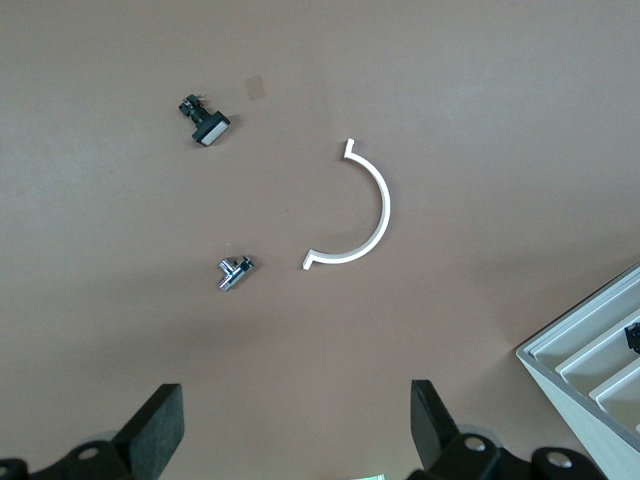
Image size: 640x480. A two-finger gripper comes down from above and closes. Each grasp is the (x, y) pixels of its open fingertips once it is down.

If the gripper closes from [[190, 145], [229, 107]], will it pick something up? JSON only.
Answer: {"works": true}

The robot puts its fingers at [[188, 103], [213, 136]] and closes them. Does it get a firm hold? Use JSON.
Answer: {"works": false, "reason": "too_narrow"}

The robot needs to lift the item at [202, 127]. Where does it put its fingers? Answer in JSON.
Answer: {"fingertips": [[184, 142], [222, 99]]}

